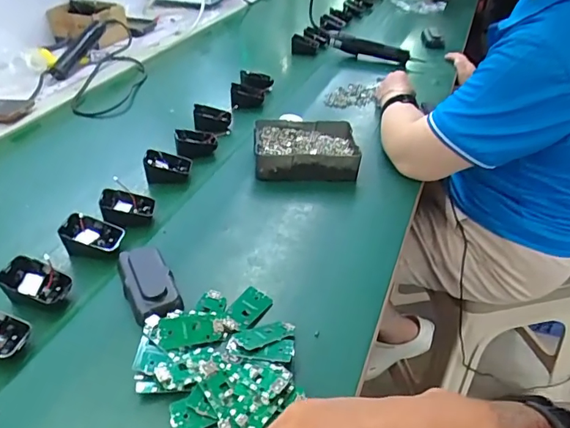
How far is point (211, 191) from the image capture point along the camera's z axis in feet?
2.336

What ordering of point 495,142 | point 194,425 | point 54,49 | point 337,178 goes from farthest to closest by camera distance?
point 54,49
point 337,178
point 495,142
point 194,425

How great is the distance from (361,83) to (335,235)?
529 mm

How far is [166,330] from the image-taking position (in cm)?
47.1

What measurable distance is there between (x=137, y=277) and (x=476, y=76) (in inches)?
20.46

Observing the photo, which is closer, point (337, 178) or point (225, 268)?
point (225, 268)

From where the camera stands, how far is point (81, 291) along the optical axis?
1.815 ft

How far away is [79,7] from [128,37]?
0.173 m

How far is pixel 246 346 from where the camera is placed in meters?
0.460

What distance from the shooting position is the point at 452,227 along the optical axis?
825mm

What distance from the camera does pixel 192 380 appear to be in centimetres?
43.7

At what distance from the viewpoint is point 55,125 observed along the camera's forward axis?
90.6 centimetres

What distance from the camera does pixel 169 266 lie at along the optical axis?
0.545 m

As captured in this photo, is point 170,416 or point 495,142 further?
point 495,142

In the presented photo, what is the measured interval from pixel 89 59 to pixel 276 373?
96.1cm

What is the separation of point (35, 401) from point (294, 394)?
232 mm

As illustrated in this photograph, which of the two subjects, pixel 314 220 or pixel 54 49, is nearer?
pixel 314 220

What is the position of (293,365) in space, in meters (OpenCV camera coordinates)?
(0.008, 0.145, 0.454)

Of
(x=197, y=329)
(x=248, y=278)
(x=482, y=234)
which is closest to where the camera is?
(x=197, y=329)

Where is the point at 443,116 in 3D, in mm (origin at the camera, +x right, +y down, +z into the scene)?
(227, -139, 680)

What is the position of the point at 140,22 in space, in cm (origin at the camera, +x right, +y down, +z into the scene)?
(-41.6, -55.2, 137.4)

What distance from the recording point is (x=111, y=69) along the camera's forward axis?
3.783 ft

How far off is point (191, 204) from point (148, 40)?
108.1 centimetres
